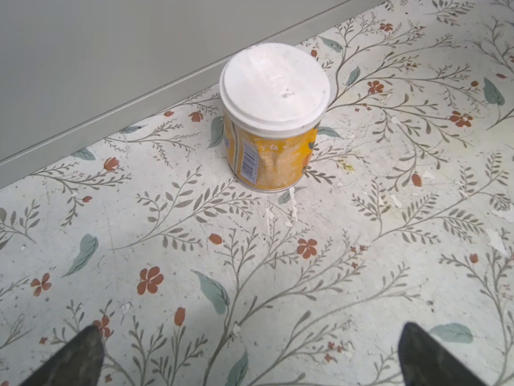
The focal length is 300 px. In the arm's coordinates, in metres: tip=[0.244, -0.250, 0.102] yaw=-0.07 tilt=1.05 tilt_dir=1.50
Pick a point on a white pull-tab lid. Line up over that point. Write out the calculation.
White pull-tab lid: pixel (273, 82)
Going straight down, the gripper lands at: (246, 361)
Error right in the image ≈ 0.016 m
Error up in the image ≈ 0.126 m
Image right, in the arm's axes = (cos(yaw), sin(yaw)) = (cos(-0.07), sin(-0.07)) = (0.998, -0.070)
Image up, in the arm's axes = (-sin(yaw), cos(yaw)) = (0.070, 0.998)
Move = error right × image right + error up × image up = 0.016 × (0.998, -0.070) + 0.126 × (0.070, 0.998) = (0.025, 0.125) m
Goal = tip + move = (0.244, -0.250) + (0.025, 0.125) = (0.269, -0.125) m
Length of the move = √(0.025² + 0.125²) = 0.127 m
Lined up before moving (within 0.02 m)? 0.127 ≥ 0.02, so no
